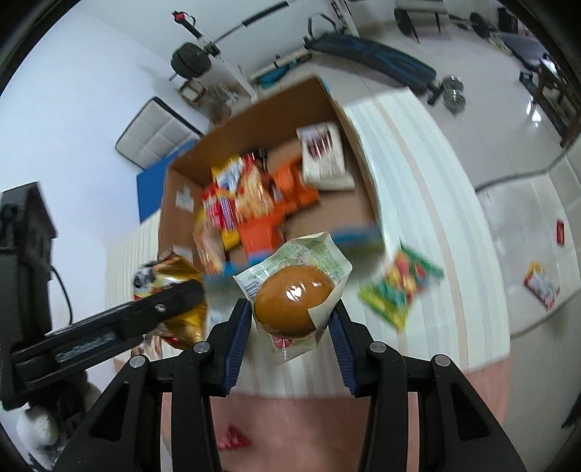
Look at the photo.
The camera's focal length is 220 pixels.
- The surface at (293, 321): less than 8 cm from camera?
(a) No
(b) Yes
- (a)
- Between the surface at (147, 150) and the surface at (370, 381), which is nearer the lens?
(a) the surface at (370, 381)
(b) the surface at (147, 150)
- (a)
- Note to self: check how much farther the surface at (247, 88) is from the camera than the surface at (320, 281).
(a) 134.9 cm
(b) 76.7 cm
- (a)
